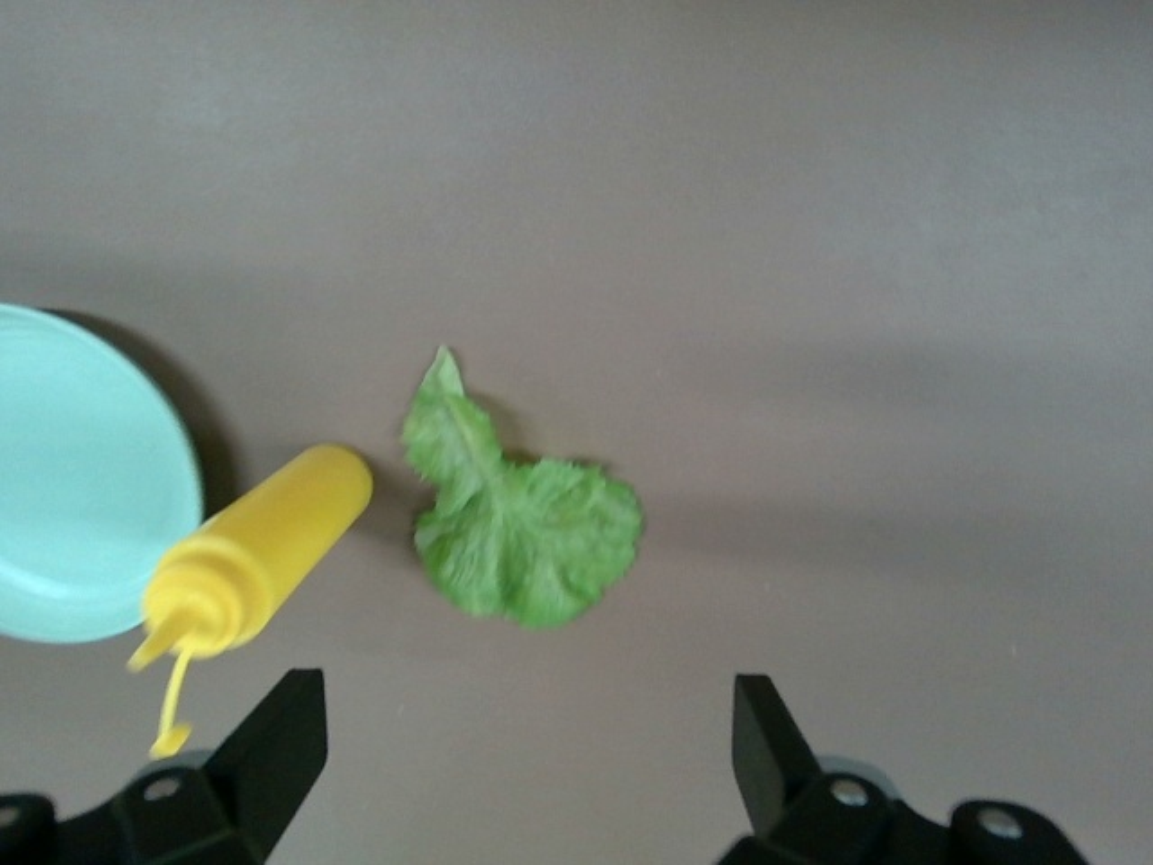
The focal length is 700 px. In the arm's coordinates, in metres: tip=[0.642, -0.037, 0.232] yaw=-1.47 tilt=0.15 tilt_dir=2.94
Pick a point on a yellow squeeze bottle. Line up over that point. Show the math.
Yellow squeeze bottle: pixel (218, 586)
Spot straight below the gripper: (574, 437)
Gap right in the image ≈ -0.126 m
Gap up in the image ≈ -0.018 m
Image right, in the arm's axes = (cos(yaw), sin(yaw)) = (cos(-1.47), sin(-1.47)) = (0.101, -0.995)
Image up, in the arm's axes = (-sin(yaw), cos(yaw)) = (0.995, 0.101)
Move = gap right · image right + gap up · image up = -0.126 · (0.101, -0.995) + (-0.018) · (0.995, 0.101) = (-0.031, 0.124) m
Goal = tip + move = (0.642, -0.037) + (-0.031, 0.124) = (0.611, 0.087) m
Distance to move = √((-0.031)² + 0.124²) = 0.128 m
Lined up before moving (within 0.02 m)? 0.128 ≥ 0.02, so no
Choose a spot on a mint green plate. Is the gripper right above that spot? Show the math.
Mint green plate: pixel (98, 458)
Spot straight below the gripper: (574, 437)
Gap right in the image ≈ -0.273 m
Gap up in the image ≈ -0.010 m
Image right, in the arm's axes = (cos(yaw), sin(yaw)) = (cos(-1.47), sin(-1.47)) = (0.101, -0.995)
Image up, in the arm's axes = (-sin(yaw), cos(yaw)) = (0.995, 0.101)
Move = gap right · image right + gap up · image up = -0.273 · (0.101, -0.995) + (-0.010) · (0.995, 0.101) = (-0.038, 0.271) m
Goal = tip + move = (0.642, -0.037) + (-0.038, 0.271) = (0.604, 0.234) m
Distance to move = √((-0.038)² + 0.271²) = 0.274 m
Lined up (within 0.02 m)? 0.274 ≥ 0.02, so no
